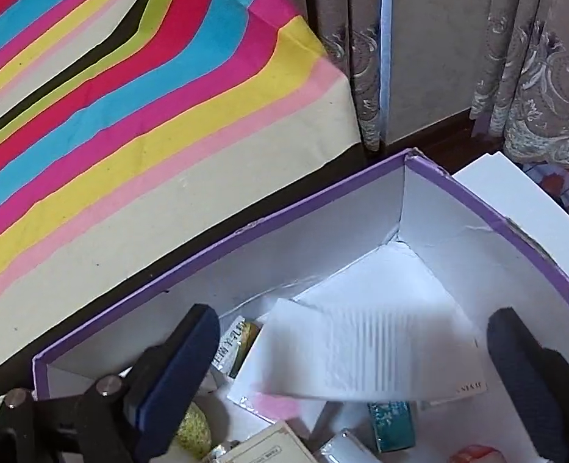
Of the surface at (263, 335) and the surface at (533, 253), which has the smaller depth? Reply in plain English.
I'd say the surface at (533, 253).

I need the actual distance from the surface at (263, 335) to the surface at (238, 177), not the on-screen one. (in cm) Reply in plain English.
Roughly 11.2 centimetres in a straight line.

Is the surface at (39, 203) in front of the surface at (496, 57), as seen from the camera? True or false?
true

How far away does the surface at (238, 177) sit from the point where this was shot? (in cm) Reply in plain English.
Close to 24.9 centimetres.

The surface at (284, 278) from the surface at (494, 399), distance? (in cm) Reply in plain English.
18.6 centimetres

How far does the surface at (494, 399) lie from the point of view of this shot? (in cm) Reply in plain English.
Approximately 22.9 centimetres.

